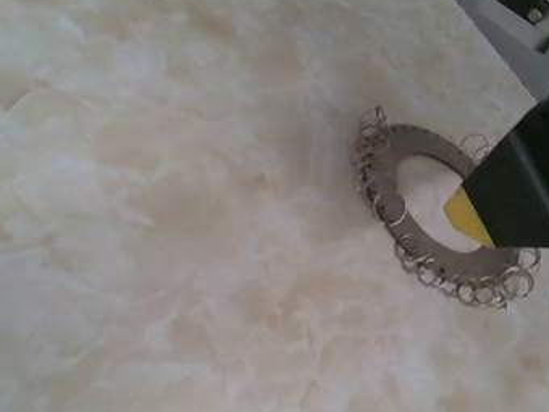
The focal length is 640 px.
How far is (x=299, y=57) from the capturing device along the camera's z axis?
18.64 inches

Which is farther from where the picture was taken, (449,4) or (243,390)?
(449,4)

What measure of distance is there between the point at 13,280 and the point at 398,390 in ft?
0.67

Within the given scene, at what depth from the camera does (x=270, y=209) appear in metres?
0.37

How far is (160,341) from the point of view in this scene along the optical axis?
0.29 meters

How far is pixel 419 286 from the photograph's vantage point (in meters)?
0.40

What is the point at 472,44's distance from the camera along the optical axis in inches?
24.98

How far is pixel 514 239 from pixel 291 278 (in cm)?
11.7

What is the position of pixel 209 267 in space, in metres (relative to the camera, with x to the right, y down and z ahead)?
(-0.034, 0.032, 0.326)

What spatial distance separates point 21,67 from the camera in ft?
1.12

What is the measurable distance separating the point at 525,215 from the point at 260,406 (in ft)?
0.50

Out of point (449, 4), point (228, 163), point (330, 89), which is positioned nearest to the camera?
point (228, 163)

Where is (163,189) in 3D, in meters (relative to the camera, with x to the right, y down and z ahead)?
(-0.059, -0.008, 0.340)

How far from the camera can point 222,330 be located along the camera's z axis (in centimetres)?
30.8

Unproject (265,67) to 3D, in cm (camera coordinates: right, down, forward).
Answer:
(-0.6, -9.4, 44.5)

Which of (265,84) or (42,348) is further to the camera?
(265,84)

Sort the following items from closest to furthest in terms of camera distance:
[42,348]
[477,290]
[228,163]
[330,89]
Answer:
1. [42,348]
2. [228,163]
3. [477,290]
4. [330,89]

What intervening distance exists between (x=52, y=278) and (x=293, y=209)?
0.500 feet

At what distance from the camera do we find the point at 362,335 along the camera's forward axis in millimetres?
351

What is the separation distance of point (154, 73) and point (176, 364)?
0.18 meters

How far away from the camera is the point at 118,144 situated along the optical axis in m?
0.34

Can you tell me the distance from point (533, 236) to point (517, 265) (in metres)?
0.17
